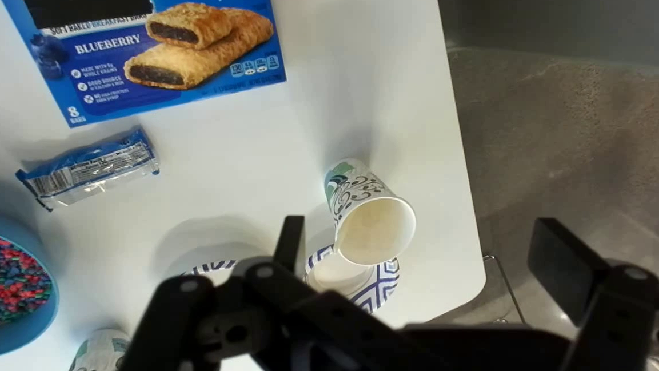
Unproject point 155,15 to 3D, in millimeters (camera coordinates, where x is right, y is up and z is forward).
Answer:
(-141, 138, 344)

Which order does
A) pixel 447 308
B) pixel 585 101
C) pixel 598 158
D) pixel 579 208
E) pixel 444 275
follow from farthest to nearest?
pixel 579 208 > pixel 598 158 > pixel 585 101 > pixel 447 308 > pixel 444 275

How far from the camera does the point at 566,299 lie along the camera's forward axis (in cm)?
13.4

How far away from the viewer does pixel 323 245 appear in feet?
1.86

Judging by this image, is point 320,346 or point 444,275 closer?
point 320,346

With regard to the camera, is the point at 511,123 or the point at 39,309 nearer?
the point at 39,309

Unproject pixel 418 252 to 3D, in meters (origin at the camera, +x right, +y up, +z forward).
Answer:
(0.132, -0.099, 0.619)

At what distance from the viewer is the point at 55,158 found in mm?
422

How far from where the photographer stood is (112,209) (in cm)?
46.5

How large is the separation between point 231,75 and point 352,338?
342 millimetres

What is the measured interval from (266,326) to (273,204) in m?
0.40

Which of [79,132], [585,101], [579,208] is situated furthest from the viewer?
[579,208]

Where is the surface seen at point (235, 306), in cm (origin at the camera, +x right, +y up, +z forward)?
(-2.5, -3.2, 11.1)

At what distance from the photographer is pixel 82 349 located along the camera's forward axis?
524 mm

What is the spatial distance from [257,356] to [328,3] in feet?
1.23

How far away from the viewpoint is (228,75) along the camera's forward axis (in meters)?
0.38

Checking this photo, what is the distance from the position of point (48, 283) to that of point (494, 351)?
1.590ft

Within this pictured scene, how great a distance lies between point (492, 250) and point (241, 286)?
186.9 centimetres

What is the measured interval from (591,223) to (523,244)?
34.4cm

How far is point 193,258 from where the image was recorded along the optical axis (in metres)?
0.53

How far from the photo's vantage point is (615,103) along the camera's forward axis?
1559 mm

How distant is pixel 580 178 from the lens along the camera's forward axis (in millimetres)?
1715

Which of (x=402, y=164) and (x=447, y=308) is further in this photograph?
(x=447, y=308)
